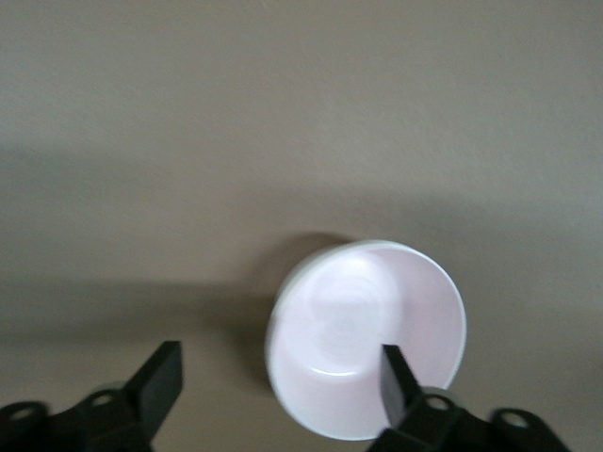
Give a pixel on a pink bowl, and its distance along the optical axis in cm. (363,321), 23.4 cm
